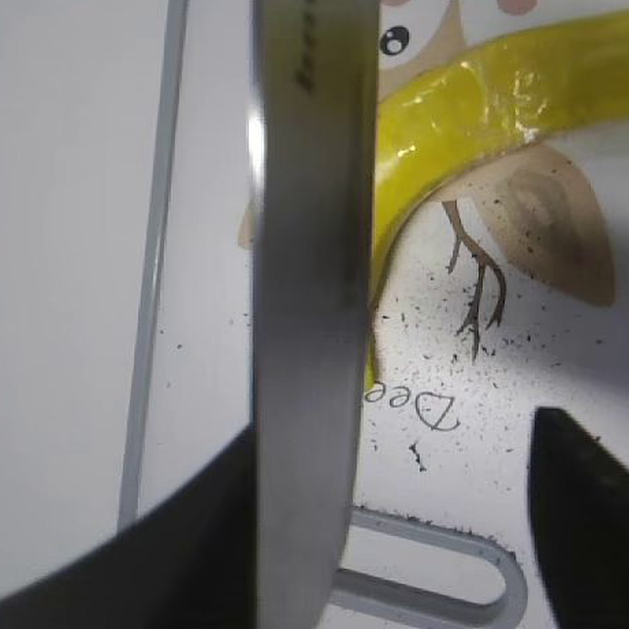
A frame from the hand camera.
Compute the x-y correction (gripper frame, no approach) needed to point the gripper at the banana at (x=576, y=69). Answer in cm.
Right by 4.9 centimetres / up by 6.1 centimetres.
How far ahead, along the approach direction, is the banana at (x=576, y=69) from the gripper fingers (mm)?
107 millimetres.
